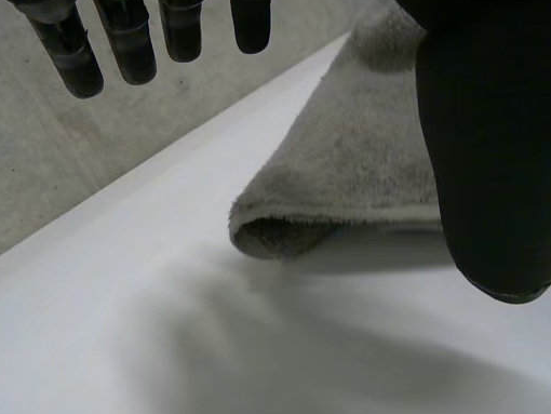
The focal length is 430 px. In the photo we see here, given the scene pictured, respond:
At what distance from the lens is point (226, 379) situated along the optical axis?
240mm

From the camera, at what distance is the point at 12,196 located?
570 millimetres

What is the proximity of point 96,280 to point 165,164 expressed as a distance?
253mm

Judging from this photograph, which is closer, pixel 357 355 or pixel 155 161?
pixel 357 355

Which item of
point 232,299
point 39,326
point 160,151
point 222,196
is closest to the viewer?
point 232,299

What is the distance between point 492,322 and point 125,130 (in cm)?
59.0

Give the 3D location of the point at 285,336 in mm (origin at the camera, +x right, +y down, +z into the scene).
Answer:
(6, 77, 250)

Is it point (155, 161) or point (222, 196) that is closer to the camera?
point (222, 196)

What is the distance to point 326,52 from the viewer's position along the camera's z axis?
2.788 feet

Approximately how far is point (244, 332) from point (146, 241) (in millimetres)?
208

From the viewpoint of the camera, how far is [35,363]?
0.324 m

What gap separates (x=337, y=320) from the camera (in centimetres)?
24.6

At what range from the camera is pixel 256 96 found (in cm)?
75.3

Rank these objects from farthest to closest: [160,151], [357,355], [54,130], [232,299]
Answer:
[160,151], [54,130], [232,299], [357,355]

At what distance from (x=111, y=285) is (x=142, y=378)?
0.139 m

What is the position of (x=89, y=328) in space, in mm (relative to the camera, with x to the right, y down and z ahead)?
(-151, 98, 340)

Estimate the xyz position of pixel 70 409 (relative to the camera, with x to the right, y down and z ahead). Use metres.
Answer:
(-0.131, 0.130, 0.267)

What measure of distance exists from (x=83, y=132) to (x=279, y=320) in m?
0.491

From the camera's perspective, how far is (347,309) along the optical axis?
0.823 ft

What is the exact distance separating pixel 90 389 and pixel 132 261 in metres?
0.152

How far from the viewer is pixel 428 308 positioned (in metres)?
0.231

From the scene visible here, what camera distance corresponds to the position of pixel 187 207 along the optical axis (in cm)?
47.1

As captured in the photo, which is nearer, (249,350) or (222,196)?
(249,350)
